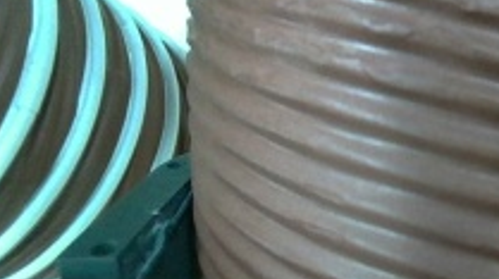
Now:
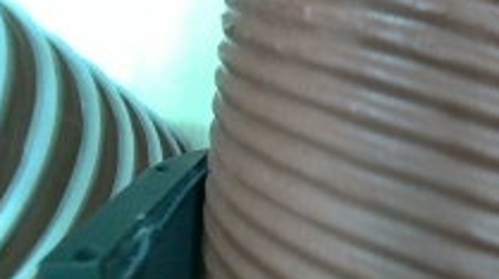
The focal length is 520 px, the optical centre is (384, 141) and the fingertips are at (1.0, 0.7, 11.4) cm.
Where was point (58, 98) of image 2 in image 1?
[106, 51]
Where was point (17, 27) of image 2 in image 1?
out of view
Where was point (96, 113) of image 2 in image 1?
[143, 64]
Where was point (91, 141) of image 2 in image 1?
[140, 93]
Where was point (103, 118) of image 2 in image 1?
[149, 69]
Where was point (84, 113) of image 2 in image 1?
[132, 65]
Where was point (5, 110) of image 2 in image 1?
[59, 65]
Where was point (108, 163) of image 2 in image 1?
[155, 113]
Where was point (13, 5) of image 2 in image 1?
out of view
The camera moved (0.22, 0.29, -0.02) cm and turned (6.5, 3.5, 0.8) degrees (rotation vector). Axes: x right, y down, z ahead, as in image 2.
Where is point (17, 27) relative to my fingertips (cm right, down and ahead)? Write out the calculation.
Same point in image 1: out of view, so can't triangulate
Depth by eye ≈ 11.2 cm
Right of the camera = (x − centre x) × depth ÷ focal length = (17 − 384) × 11.2 ÷ 520 = -7.9 cm
Down from the camera = (y − centre y) × depth ÷ focal length = (27 − 141) × 11.2 ÷ 520 = -2.5 cm
From the fingertips = (right, down, depth) − fingertips = (-7.9, -2.5, 11.2) − (1.0, 0.7, 11.4) = (-8.9, -3.2, -0.2) cm
Is that point where the fingertips would close? no
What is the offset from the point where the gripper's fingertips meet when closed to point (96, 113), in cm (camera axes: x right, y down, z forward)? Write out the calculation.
Same point in image 1: (143, 64)
Lens distortion: small
Without the rotation = (143, 64) rotated by (-6.5, -3.5, -0.8) degrees = (105, 126)
Parallax in y = 126 − 113 = 13 px
Pixels from centre = 126 − 141 = -15 px
Depth = (focal length × move down − pixels from centre × move ahead) ÷ parallax = (520 × 0.29 − (-15) × (-0.02)) ÷ 13 = (150.8 − 0.3) ÷ 13 = 150.5 ÷ 13 = 11.6 cm
Right of the camera = (x − centre x) × depth ÷ focal length = (96 − 384) × 11.6 ÷ 520 = -6.4 cm
Down from the camera = (y − centre y) × depth ÷ focal length = (113 − 141) × 11.6 ÷ 520 = -0.6 cm
From the fingertips = (right, down, depth) − fingertips = (-6.4, -0.6, 11.6) − (1.0, 0.7, 11.4) = (-7.4, -1.3, 0.2) cm
Is that point where the fingertips would close? no
